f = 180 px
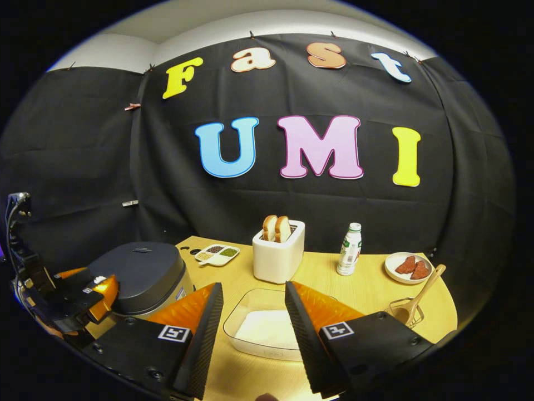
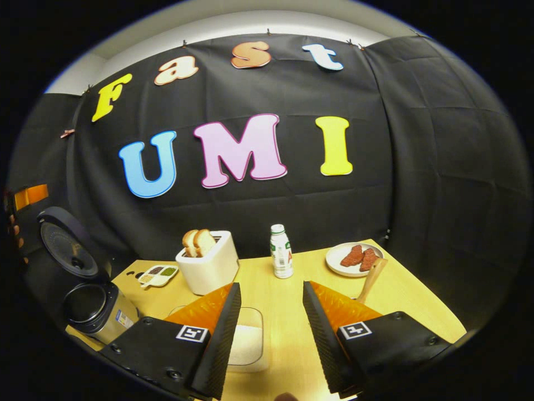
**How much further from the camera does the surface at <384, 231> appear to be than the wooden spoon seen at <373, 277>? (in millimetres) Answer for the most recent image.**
613 millimetres behind.

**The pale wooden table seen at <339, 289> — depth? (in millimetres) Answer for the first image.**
The camera is 461 millimetres from the pale wooden table seen at <339, 289>.

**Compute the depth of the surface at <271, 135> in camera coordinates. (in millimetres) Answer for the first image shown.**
758 millimetres from the camera.

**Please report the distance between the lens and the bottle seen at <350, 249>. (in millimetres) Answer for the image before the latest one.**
It's 505 millimetres away.

